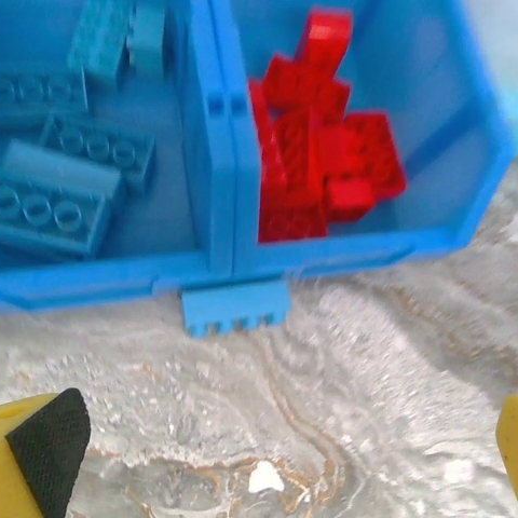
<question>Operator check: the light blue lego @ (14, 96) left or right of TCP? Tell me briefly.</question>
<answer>Left, as far as I can tell.</answer>
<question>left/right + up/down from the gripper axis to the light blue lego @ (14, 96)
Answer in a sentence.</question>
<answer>It's 0.170 meters left and 0.051 meters up in the gripper's frame.</answer>
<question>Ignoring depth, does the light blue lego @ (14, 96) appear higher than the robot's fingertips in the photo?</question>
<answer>Yes.</answer>
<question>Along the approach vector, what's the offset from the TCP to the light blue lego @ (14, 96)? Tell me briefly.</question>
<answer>About 0.207 meters, forward only.</answer>
